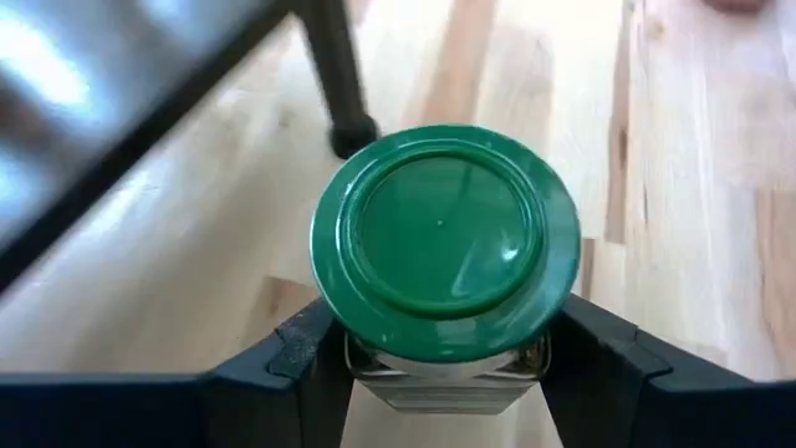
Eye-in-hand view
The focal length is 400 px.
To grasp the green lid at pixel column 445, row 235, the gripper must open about 4.7 cm.
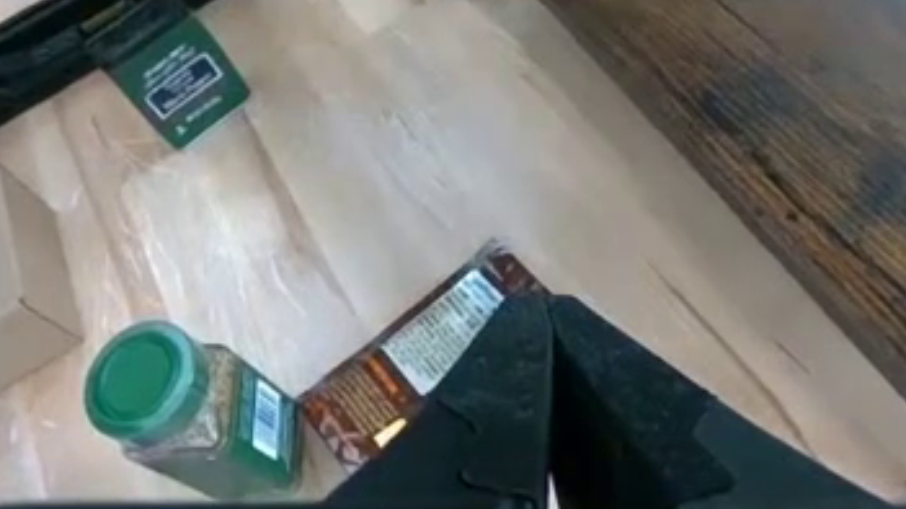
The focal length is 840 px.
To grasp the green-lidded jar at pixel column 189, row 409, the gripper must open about 5.1 cm.
